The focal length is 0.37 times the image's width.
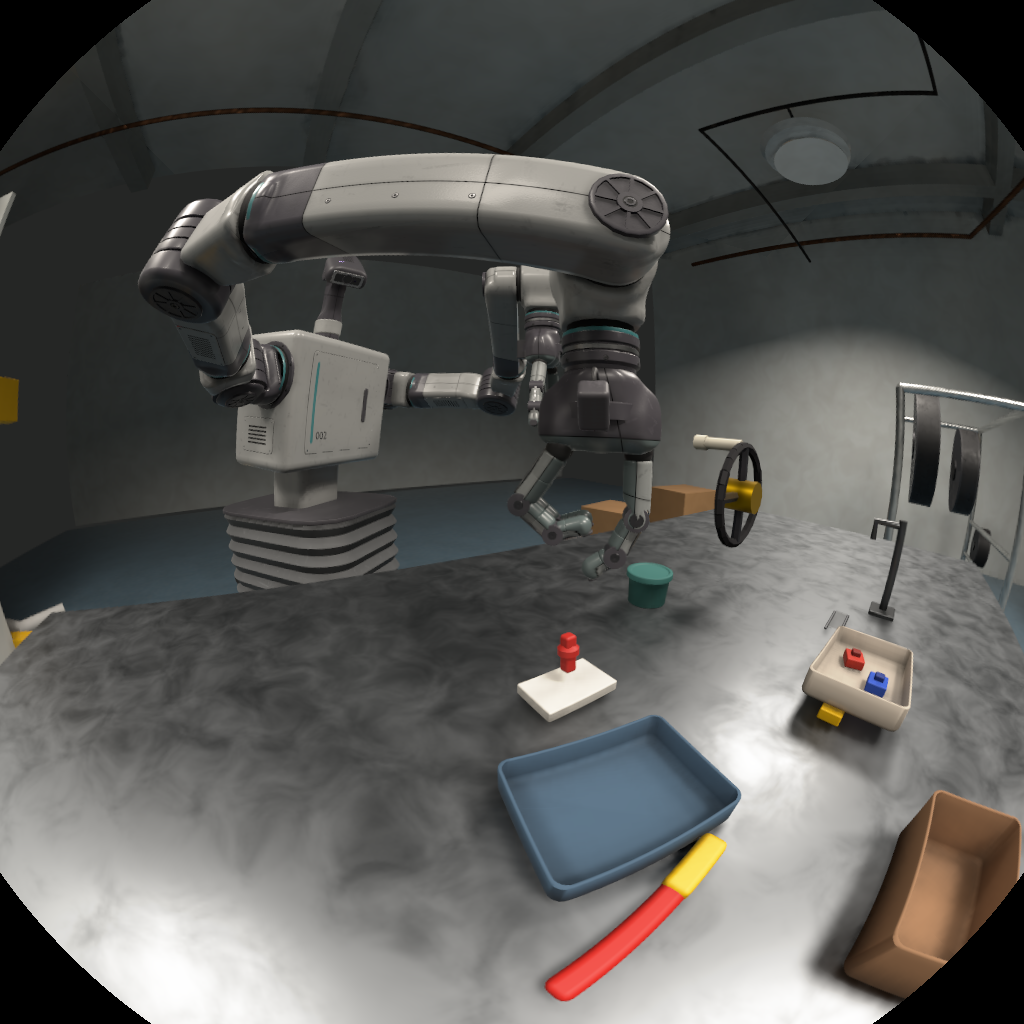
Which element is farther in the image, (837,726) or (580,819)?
(837,726)

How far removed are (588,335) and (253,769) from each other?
41.7 centimetres

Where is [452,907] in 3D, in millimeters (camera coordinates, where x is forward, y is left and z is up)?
(126, 33, -222)

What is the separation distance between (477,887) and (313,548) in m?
0.657

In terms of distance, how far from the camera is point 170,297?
19.7 centimetres

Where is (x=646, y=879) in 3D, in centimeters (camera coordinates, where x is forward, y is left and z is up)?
(13.9, -8.1, -22.0)

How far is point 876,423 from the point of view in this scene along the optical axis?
3.083m

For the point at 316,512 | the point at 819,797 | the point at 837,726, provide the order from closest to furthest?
the point at 819,797 < the point at 837,726 < the point at 316,512

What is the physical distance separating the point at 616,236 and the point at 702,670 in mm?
407

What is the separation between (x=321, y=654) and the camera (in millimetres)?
380

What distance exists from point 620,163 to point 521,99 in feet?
5.136

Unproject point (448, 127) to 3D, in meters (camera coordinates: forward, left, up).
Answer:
(2.486, 0.678, 4.104)

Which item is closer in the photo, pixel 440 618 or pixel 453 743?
pixel 453 743

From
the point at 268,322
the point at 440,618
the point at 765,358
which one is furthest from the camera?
the point at 268,322

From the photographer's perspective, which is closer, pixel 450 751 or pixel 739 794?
pixel 739 794

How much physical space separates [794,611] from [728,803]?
0.408m

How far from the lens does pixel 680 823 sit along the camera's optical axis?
0.175 m

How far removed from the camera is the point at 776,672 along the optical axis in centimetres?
32.7

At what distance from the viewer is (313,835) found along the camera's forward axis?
160mm

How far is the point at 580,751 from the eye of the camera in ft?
0.798

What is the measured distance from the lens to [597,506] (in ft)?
12.101

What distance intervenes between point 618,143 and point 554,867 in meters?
5.149

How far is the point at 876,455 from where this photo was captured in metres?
3.149
